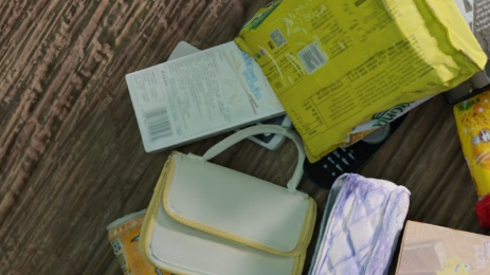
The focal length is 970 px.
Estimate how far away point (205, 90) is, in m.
0.98
